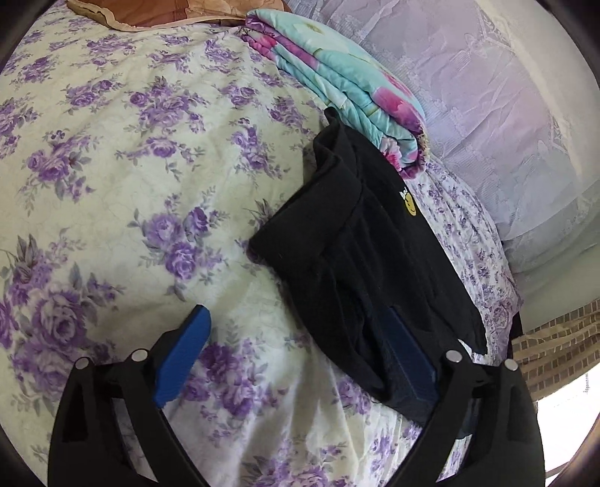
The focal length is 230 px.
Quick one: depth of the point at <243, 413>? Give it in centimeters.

8.9 centimeters

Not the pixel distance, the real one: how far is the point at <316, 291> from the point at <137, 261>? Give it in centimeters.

10.1 centimeters

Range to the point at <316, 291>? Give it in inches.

5.3 inches

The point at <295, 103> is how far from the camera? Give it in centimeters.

26.7 centimeters

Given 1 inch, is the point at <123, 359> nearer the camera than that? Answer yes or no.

no

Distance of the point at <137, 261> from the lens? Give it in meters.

0.092 meters

